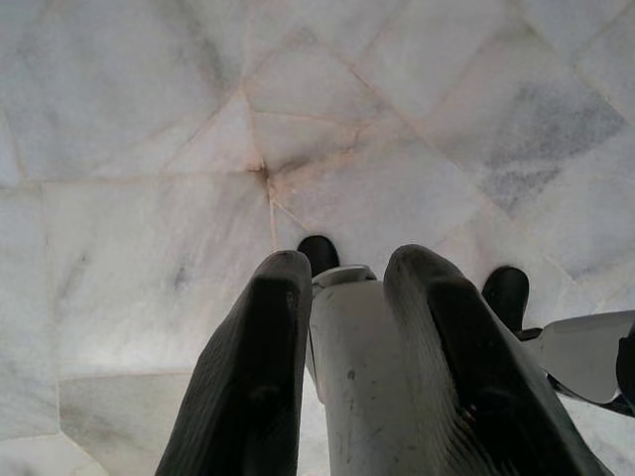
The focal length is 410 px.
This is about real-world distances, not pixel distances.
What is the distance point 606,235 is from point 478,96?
0.314 m

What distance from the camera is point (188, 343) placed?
25.96 inches

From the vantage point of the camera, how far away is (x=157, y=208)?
2.145 ft

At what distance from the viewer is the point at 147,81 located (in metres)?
0.651

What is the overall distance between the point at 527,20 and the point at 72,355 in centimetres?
93.1

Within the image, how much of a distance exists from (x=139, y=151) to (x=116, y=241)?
15.2 centimetres

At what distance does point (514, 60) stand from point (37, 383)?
950mm

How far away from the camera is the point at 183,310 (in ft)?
2.159

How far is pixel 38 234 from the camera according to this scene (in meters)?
0.655

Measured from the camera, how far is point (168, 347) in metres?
0.660

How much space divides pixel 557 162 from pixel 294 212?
0.442 meters

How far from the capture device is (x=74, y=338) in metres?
0.659

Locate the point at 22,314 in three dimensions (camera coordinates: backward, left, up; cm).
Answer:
(-65.8, 48.9, -12.7)

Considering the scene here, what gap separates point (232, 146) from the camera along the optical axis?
65.2 centimetres

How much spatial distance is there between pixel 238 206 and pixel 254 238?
0.189 feet

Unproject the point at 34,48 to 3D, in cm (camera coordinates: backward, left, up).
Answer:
(-65.2, 46.5, 31.0)

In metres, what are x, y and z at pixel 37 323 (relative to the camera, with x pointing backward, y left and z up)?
(-0.659, 0.465, -0.141)

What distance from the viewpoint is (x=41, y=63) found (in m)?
0.652
